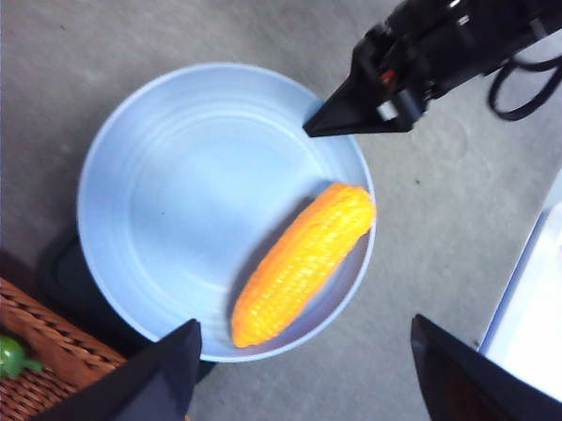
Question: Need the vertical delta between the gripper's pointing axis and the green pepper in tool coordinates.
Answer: Looks like 0.116 metres down.

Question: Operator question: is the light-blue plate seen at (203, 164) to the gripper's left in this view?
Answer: yep

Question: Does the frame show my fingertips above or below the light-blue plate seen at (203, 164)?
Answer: In the frame, the fingertips are below the light-blue plate seen at (203, 164).

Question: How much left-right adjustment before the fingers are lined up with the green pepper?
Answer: Around 0.203 metres to the left.

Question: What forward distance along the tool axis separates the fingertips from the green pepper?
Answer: Approx. 0.138 metres.

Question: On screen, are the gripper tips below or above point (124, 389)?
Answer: The gripper tips appear above point (124, 389) in the photo.

